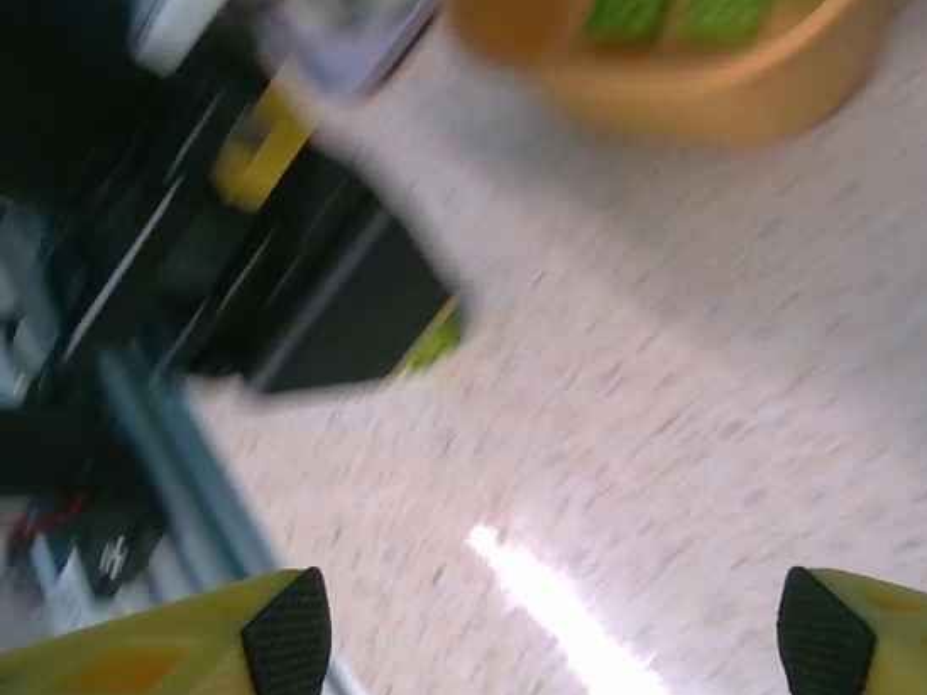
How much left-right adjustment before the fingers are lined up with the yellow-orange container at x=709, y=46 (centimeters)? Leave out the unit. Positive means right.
6.3

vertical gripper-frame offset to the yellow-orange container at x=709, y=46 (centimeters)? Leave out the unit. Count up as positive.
6.7

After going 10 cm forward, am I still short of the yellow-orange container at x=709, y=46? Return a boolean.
True

